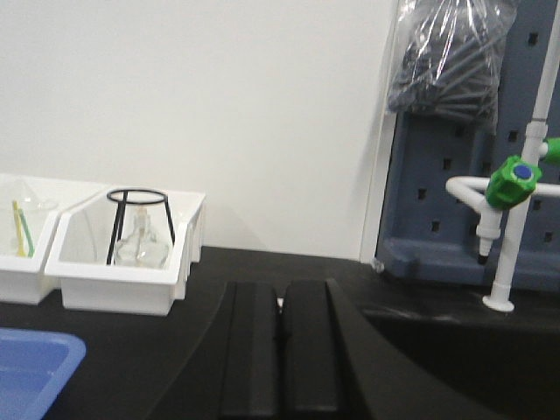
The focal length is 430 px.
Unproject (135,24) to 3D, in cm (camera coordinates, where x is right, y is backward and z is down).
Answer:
(-24.1, -72.5, -29.0)

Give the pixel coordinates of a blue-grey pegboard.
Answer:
[452,202]

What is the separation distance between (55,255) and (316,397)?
519 millimetres

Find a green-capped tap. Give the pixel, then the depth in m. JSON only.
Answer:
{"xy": [512, 179], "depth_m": 0.434}

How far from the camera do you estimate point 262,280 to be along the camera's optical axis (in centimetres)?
68.2

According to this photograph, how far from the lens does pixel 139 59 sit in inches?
29.06

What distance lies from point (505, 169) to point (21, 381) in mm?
506

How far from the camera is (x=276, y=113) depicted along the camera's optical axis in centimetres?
76.0

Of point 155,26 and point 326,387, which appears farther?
point 155,26

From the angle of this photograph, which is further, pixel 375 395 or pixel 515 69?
pixel 515 69

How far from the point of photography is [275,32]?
28.74 inches

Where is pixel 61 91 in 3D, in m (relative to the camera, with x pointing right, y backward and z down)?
(-0.374, -0.750, -0.185)

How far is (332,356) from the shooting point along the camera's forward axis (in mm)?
87

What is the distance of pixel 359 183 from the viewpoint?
788 mm

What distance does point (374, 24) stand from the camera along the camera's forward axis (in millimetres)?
728

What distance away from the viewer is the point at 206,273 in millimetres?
688

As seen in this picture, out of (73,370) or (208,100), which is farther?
(208,100)

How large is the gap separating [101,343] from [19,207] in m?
0.222

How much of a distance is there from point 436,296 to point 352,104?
0.346 metres
